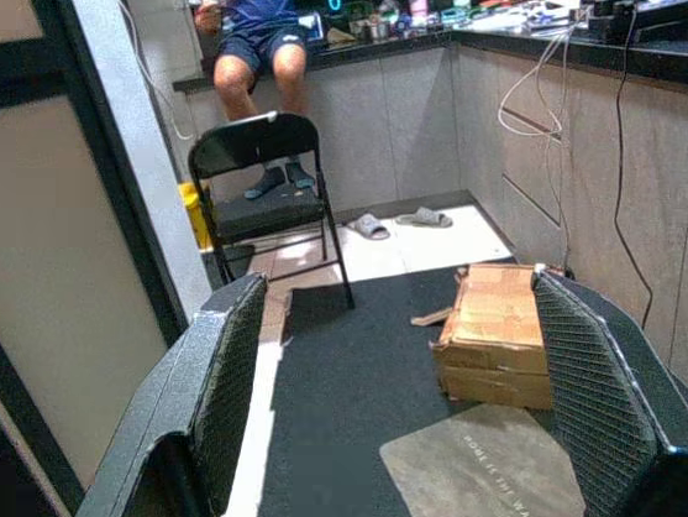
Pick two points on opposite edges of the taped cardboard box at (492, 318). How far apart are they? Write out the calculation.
True size ≈ 34.1 cm
Endpoints: (492, 265), (492, 402)
Size in the image = 402 - 265 = 137 px
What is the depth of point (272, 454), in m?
1.144
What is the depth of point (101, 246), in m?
0.884
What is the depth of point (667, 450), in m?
0.064
